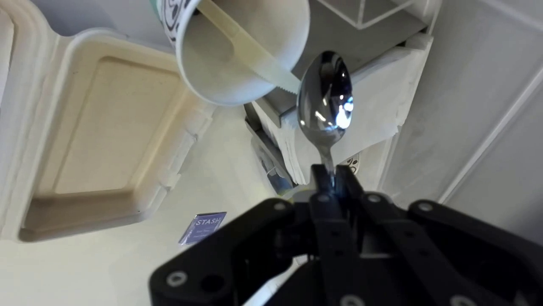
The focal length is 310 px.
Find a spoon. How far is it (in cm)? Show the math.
Location: (324, 101)
Endpoints: (296, 107), (352, 111)
Span in the image = sqrt((352 - 296)^2 + (111 - 107)^2) = 56 px
Actual span ≈ 3.3 cm
Distance from the camera = focal length * actual span / span in the image = 310 * 3.3 / 56 = 18.3 cm
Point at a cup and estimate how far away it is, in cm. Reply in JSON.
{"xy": [207, 72], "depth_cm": 21.5}
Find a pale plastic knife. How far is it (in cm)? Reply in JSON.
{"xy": [250, 49], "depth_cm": 21.7}
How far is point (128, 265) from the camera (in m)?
0.512
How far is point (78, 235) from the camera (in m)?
0.396
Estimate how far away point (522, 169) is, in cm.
31.5
